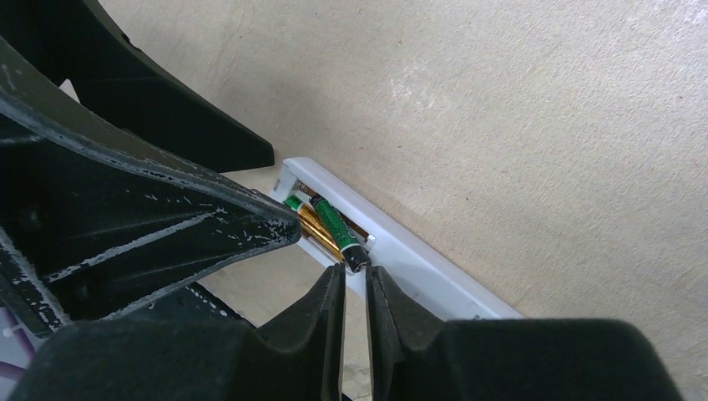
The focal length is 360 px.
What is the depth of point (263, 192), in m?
0.211
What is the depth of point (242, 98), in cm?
20.8
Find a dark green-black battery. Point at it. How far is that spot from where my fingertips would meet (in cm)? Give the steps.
Where the fingertips would meet: pixel (356, 269), depth ≈ 14.8 cm
Dark green-black battery: pixel (357, 259), depth ≈ 15.9 cm
Ahead = object depth − fingertip depth = 15.9 − 14.8 = 1.1 cm
Right of the fingertips ≈ 0.1 cm
Down from the fingertips ≈ -0.3 cm
Distance = √(ahead² + right² + down²) = √(1.1² + 0.1² + (-0.3)²) = 1.1 cm
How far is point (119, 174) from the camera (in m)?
0.104
